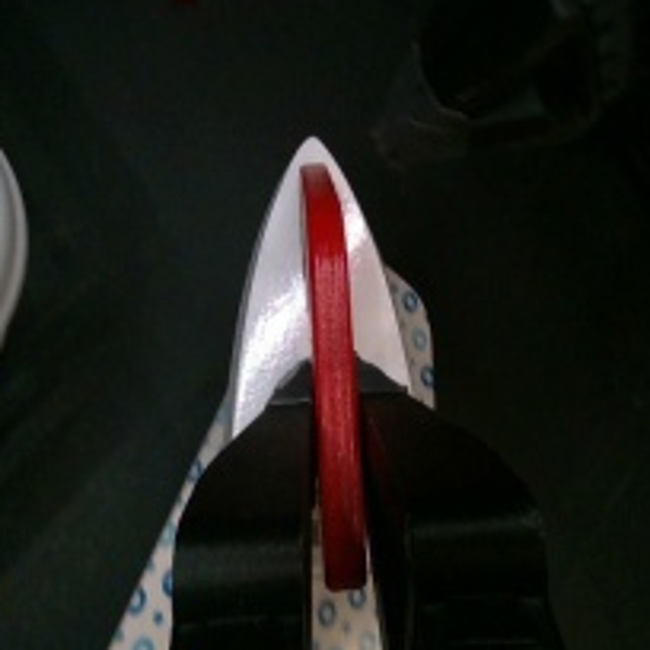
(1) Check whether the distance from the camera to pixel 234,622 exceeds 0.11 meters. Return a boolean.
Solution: False
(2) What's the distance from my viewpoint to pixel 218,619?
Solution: About 0.070 meters.
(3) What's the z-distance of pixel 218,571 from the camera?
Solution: Approximately 0.070 meters.
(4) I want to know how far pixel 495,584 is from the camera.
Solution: I'd estimate 0.073 meters.
